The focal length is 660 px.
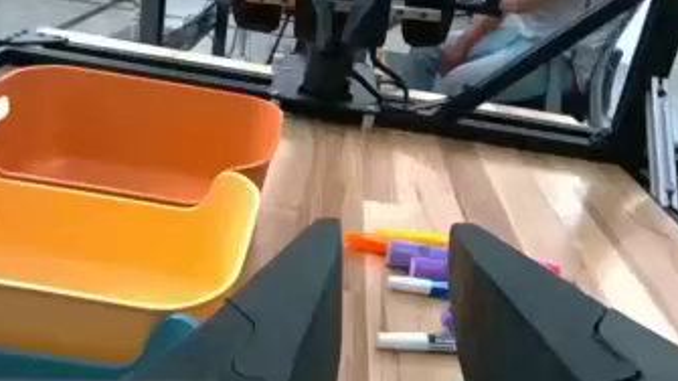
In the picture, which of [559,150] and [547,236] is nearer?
[547,236]

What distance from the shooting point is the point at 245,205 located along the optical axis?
38.2 centimetres

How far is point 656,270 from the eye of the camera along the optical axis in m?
0.558

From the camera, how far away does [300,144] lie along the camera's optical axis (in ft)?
2.277

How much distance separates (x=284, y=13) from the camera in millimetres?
615

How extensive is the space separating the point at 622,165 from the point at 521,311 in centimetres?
79.4

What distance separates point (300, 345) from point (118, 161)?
539 millimetres

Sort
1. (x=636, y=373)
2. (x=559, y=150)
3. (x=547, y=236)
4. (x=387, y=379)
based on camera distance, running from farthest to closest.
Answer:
1. (x=559, y=150)
2. (x=547, y=236)
3. (x=387, y=379)
4. (x=636, y=373)

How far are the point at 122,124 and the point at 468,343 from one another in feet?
1.685

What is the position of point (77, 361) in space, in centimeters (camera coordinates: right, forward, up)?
(-10.9, 28.0, -7.1)

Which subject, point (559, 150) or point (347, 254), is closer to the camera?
point (347, 254)

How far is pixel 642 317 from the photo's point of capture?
48.7 centimetres

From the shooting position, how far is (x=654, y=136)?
0.737m

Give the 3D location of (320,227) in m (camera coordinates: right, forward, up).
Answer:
(-0.003, 0.103, -0.006)

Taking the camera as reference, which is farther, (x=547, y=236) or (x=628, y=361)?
(x=547, y=236)

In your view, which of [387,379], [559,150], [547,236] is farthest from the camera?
[559,150]

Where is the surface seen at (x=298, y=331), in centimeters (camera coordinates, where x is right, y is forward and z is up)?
(-0.4, 6.9, -1.4)

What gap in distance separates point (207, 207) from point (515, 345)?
1.127 feet

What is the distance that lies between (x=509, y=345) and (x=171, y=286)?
0.365 m

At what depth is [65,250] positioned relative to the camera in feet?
1.393

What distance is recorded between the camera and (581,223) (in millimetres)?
623

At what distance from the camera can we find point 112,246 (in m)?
0.420

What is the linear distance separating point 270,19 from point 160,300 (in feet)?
0.944
